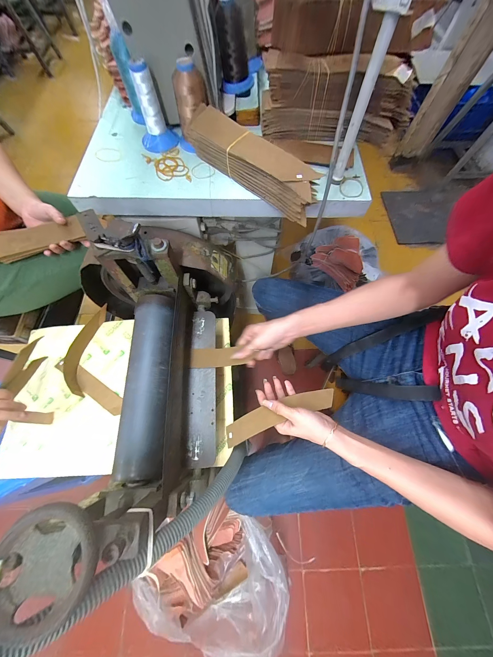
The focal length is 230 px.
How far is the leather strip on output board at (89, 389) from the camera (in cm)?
54.4
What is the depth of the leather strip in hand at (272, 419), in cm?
41.6
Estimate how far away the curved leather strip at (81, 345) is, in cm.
55.9
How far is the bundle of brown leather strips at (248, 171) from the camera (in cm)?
39.3
